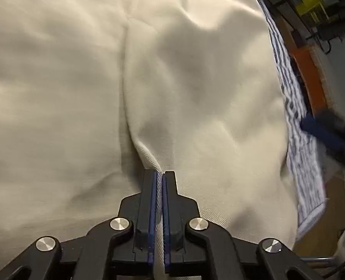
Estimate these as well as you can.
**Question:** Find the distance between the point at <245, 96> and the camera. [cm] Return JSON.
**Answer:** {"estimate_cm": 19.5}

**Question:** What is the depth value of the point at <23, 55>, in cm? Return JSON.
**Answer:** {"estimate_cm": 10.2}

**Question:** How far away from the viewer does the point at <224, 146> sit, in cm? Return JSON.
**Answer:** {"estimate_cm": 16.8}

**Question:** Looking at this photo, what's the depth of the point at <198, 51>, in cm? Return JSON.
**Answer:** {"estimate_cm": 17.1}

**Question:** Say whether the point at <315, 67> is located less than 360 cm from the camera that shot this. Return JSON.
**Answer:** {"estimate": true}

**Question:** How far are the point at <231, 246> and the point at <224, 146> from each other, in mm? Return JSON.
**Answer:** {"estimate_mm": 103}

